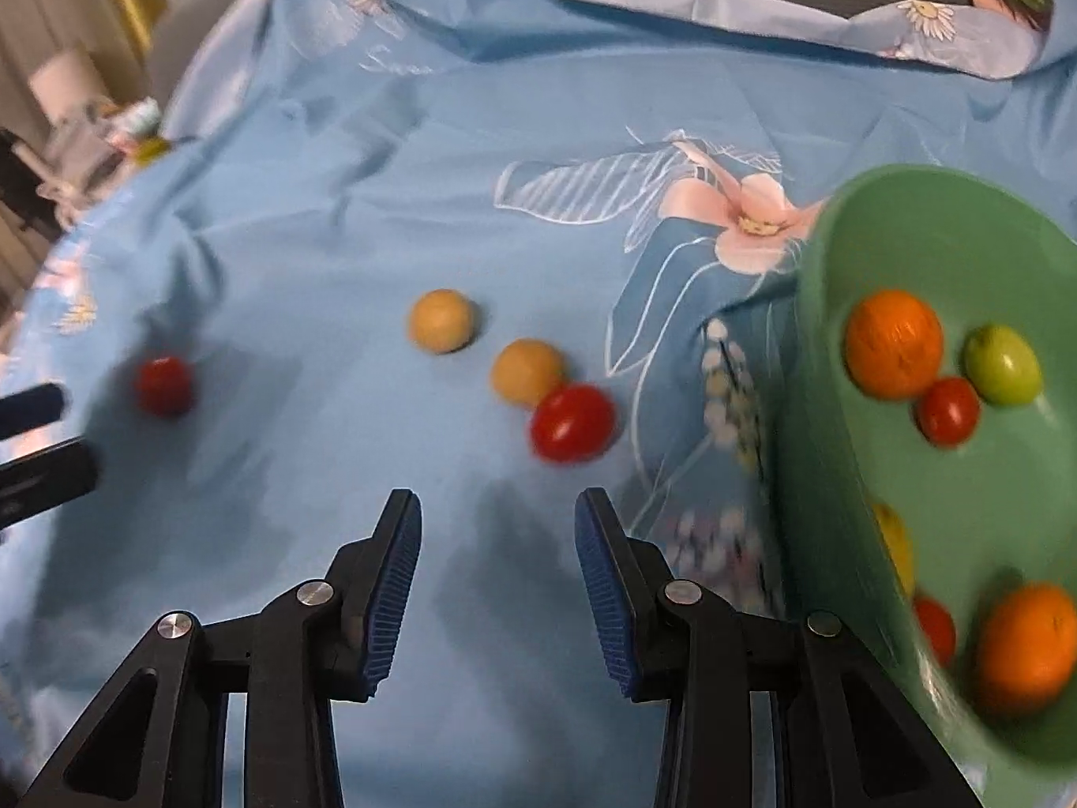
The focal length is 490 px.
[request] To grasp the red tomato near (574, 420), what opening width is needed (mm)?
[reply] Just about 27mm.
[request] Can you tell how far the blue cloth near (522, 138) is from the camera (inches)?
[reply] It's roughly 11.0in from the lens.
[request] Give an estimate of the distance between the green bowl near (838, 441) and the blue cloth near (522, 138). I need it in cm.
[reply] Roughly 26.4cm in a straight line.
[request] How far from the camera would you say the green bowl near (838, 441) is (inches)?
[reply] Roughly 3.0in from the viewpoint.
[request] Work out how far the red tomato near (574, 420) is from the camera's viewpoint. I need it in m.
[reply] It's about 0.153m away.
